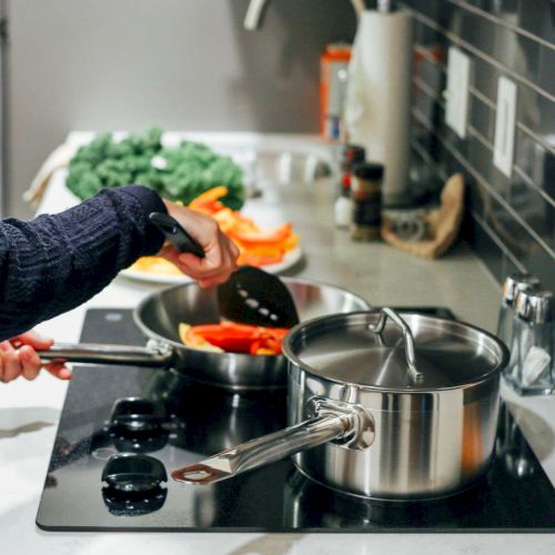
nearer item, the white paper towel roll vs the white plate: white plate
the black spatula distance from lens (feet): 6.7
pixel (47,113) depth (from camera) (feet): 10.4
